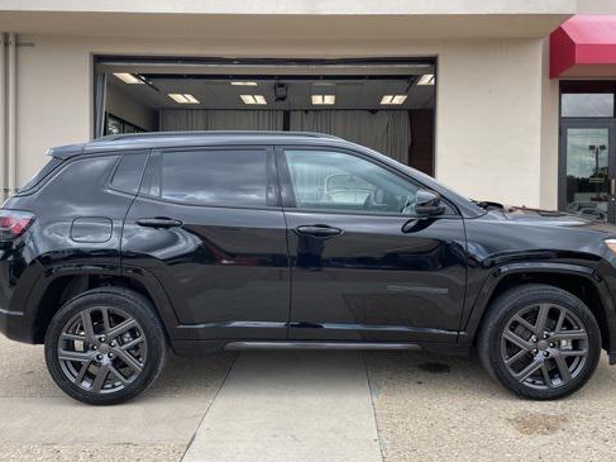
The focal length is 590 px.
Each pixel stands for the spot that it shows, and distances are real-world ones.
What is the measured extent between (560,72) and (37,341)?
10.7 m

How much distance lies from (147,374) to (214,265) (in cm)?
87

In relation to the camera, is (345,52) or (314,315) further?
(345,52)

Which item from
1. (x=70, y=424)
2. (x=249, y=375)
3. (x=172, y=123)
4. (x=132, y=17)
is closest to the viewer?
(x=70, y=424)

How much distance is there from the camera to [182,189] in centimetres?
414

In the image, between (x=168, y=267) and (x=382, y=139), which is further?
(x=382, y=139)

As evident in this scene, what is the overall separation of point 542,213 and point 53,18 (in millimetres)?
8027

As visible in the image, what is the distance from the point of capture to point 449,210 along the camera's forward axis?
409 cm

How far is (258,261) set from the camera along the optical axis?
13.1 ft

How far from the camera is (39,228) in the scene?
13.1ft

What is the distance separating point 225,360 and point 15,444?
1916 mm

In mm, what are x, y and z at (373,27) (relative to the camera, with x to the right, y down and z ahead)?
(1062, -3286, 9471)

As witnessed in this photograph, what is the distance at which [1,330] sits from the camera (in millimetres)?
4092

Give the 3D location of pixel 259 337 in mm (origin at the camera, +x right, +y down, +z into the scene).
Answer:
(-331, 732, 4059)

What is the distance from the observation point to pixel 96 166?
13.6ft

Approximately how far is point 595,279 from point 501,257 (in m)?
0.66

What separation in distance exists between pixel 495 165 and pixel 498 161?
0.09m

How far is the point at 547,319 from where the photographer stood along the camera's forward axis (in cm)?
407

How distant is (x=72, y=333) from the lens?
3992 mm

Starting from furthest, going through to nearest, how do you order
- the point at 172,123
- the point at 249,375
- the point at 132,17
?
1. the point at 172,123
2. the point at 132,17
3. the point at 249,375

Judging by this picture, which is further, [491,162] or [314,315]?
[491,162]

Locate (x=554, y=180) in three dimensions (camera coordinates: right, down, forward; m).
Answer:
(5.24, -1.08, 12.50)

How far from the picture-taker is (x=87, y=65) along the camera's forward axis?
1010cm
